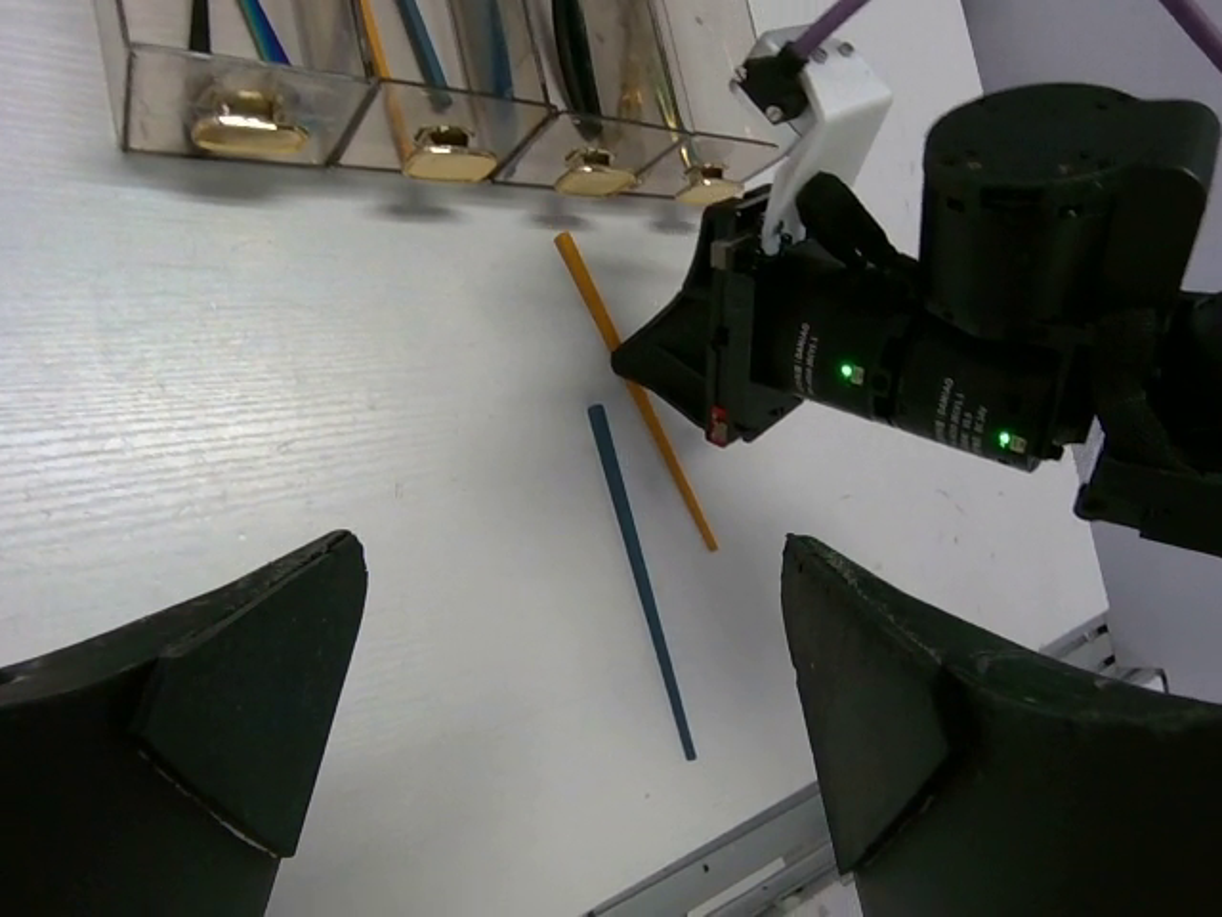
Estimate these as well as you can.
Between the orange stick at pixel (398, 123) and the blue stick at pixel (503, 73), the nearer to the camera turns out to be the orange stick.
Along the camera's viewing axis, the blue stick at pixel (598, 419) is 15.1 in out.
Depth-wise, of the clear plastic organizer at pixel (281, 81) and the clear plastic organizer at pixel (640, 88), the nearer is the clear plastic organizer at pixel (281, 81).
